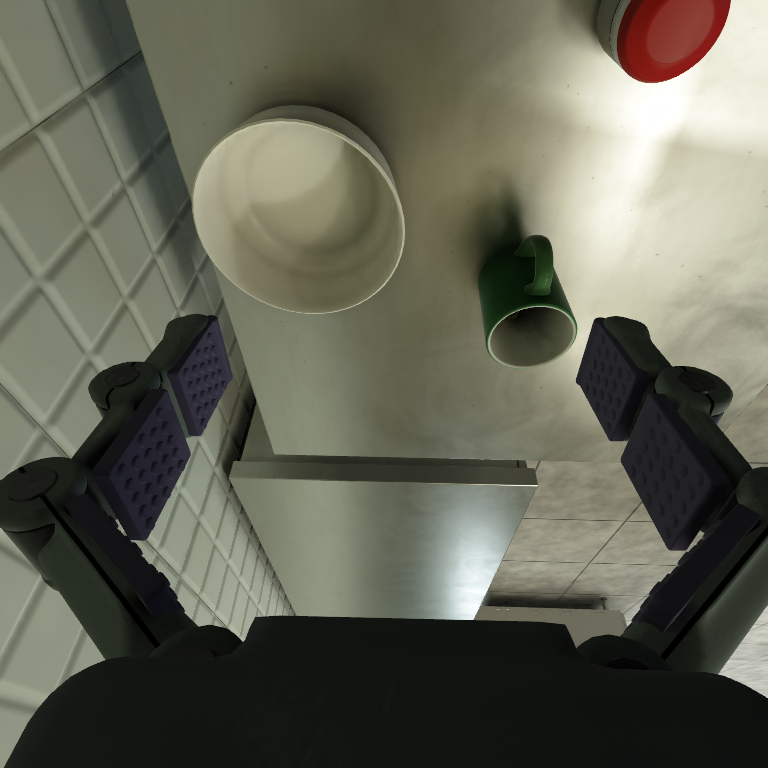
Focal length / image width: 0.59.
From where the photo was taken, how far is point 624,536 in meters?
2.668

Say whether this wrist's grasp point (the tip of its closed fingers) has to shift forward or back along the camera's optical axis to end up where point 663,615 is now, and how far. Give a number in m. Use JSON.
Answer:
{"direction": "back", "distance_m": 0.072}

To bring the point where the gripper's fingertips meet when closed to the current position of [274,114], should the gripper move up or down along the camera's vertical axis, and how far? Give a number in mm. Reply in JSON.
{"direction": "up", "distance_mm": 178}

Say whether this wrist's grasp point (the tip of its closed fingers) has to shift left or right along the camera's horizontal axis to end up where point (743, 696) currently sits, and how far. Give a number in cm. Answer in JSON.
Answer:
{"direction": "right", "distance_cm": 2.9}

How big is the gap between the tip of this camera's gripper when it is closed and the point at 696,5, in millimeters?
300

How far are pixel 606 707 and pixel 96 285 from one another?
607 millimetres

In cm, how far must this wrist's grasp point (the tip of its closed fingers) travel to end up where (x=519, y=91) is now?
32.1

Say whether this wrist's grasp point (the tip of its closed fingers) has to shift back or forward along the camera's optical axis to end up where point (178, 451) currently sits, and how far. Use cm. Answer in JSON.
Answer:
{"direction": "back", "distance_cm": 2.8}

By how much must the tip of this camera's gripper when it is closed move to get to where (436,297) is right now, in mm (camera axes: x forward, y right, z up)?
(368, 51, 83)

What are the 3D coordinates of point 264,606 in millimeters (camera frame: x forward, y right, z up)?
(1246, -320, -595)

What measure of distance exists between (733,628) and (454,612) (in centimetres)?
158.5

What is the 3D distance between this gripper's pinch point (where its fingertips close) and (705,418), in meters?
0.077

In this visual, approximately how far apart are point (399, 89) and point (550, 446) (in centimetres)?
53.4

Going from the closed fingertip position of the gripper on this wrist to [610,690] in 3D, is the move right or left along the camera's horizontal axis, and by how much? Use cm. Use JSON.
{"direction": "right", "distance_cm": 1.6}

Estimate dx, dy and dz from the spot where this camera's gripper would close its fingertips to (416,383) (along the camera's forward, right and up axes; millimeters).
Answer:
(473, 37, -10)

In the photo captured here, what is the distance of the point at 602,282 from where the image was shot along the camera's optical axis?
1.594ft

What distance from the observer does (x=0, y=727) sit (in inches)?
15.97

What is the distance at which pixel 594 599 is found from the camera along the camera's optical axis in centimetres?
349.1

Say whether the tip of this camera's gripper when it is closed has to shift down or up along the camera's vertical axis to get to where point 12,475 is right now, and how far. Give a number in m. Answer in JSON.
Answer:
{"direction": "down", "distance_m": 0.028}

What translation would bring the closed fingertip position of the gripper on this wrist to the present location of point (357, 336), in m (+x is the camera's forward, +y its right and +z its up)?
(0.414, -0.037, 0.045)
